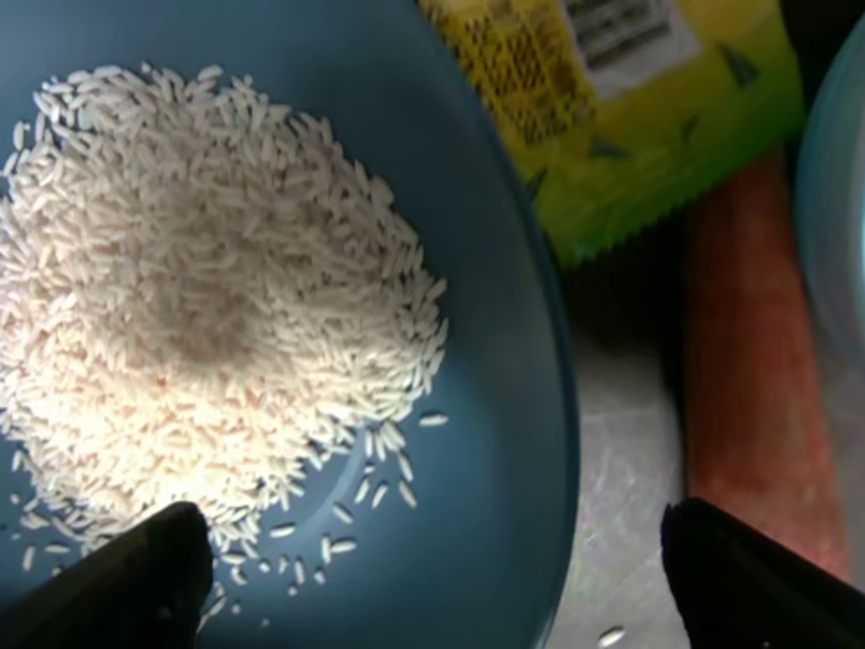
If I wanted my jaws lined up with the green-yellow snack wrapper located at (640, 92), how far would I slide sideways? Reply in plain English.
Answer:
Roughly 3.2cm to the right for the green-yellow snack wrapper.
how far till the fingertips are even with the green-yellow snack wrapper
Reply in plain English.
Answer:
Roughly 2.1cm.
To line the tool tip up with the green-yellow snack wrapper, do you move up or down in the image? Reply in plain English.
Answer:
Shift up.
